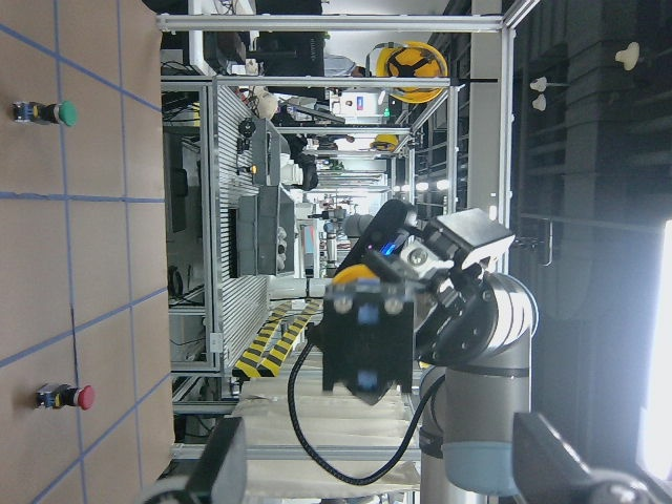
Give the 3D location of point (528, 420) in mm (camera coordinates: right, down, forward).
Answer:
(54, 48, 140)

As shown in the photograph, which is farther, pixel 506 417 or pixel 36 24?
pixel 36 24

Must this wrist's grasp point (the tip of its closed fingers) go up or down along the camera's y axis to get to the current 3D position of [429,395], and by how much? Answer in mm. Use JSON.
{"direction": "down", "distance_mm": 86}

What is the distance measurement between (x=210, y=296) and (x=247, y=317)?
55.9 centimetres

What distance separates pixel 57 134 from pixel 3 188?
17.0 centimetres

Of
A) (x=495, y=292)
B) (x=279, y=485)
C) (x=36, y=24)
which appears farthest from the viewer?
(x=279, y=485)

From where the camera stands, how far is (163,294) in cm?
132.2

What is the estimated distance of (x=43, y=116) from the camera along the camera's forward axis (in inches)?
28.29

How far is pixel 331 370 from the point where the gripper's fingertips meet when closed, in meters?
0.062

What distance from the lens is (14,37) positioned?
712mm

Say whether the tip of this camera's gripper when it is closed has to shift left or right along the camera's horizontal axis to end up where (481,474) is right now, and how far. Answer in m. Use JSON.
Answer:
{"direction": "right", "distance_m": 0.112}

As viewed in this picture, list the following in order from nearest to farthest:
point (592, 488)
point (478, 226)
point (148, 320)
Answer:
point (592, 488)
point (478, 226)
point (148, 320)

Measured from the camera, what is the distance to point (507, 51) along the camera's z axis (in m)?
1.325

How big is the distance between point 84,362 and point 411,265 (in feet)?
2.724

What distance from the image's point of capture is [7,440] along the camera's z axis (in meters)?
0.706

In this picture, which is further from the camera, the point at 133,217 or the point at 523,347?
the point at 133,217

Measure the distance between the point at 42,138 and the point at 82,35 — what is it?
0.807ft

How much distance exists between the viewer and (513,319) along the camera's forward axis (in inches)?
16.07

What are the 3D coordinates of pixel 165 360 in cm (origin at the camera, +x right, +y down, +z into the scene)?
(-47.4, 29.2, 133.2)

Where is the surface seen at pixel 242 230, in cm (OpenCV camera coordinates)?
(-42.2, -10.3, 212.0)

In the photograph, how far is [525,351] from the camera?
1.440 ft

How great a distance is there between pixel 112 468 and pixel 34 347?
40.5 centimetres

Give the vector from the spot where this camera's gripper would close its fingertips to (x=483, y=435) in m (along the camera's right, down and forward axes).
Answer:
(0.114, 0.101, 0.265)

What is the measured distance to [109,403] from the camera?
3.331ft

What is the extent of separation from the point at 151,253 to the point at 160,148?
28.1 centimetres

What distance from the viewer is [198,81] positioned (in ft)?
5.996

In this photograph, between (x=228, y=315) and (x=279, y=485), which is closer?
(x=279, y=485)
